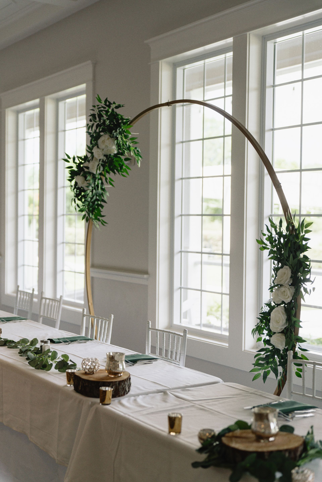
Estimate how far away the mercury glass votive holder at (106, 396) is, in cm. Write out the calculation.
Edges: (105, 386), (105, 404)
Physical span ≈ 8.5 cm
Apparent span = 404 - 386 = 18 px
Focal length ≈ 480 px
Distance = focal length · physical span / apparent span = 480 · 8.5 / 18 = 226.7 cm
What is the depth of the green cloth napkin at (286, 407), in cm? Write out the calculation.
Edges: (256, 405), (317, 407)
Physical span ≈ 28.2 cm
Apparent span = √((317 - 256)² + (407 - 405)²) = 61 px
Distance = focal length · physical span / apparent span = 480 · 28.2 / 61 = 221.9 cm
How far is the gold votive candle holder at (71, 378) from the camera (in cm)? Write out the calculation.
Edges: (71, 369), (68, 386)
Physical span ≈ 9.3 cm
Apparent span = √((71 - 68)² + (386 - 369)²) = 17 px
Distance = focal length · physical span / apparent span = 480 · 9.3 / 17 = 262.6 cm
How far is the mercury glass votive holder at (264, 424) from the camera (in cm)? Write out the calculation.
Edges: (265, 406), (265, 442)
Physical span ≈ 12.8 cm
Apparent span = 442 - 406 = 36 px
Distance = focal length · physical span / apparent span = 480 · 12.8 / 36 = 170.7 cm
